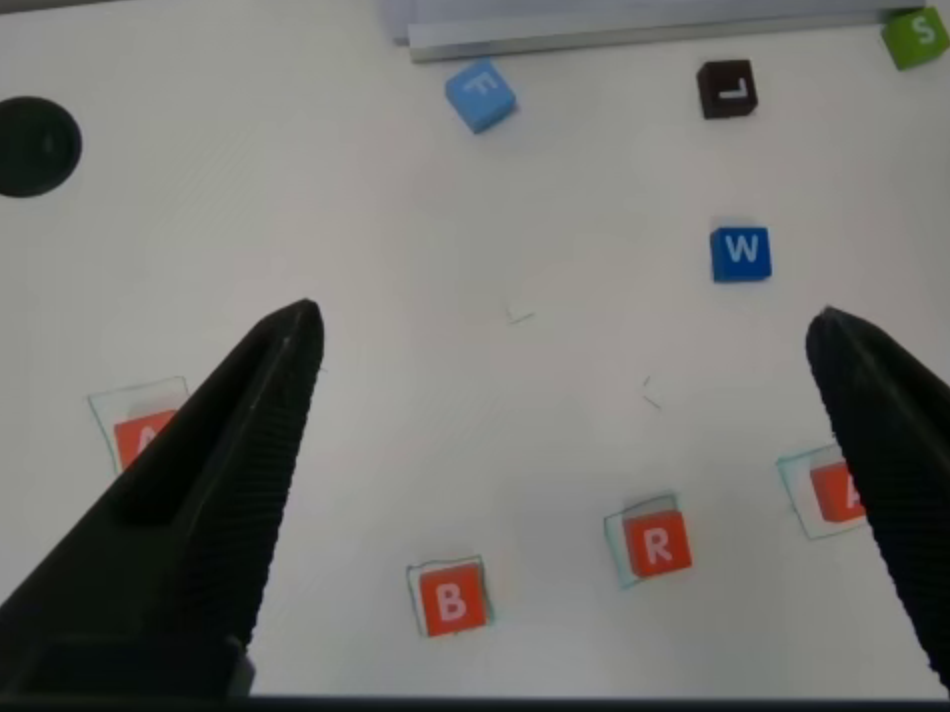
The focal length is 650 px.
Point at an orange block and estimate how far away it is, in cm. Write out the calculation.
Location: (653, 531)
Opposite edges: (651, 514), (663, 572)
Span in the image = sqrt((663 - 651)^2 + (572 - 514)^2) = 59 px
True span: about 3.1 cm
Depth = focal length * true span / span in the image = 650 * 3.1 / 59 = 34.2 cm
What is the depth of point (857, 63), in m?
0.42
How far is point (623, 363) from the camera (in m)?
0.37
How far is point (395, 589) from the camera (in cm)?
33.6
